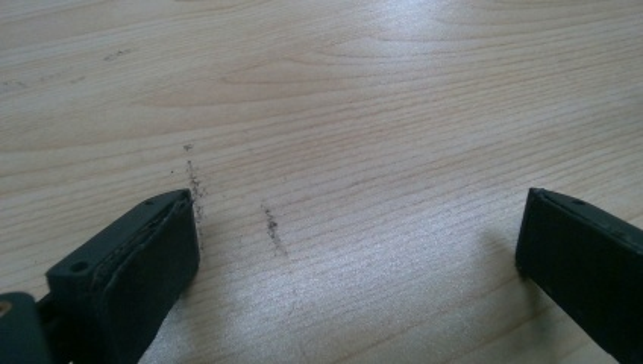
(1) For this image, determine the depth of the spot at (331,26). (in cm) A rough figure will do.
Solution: Its depth is about 14cm.
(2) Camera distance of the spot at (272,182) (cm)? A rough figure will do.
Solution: Somewhere near 11cm.
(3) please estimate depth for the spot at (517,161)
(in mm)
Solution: Maybe 116mm.
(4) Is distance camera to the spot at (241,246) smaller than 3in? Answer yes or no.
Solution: No
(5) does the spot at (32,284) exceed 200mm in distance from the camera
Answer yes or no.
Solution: No
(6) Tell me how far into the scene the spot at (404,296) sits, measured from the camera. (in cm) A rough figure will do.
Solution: Estimated at 10cm.
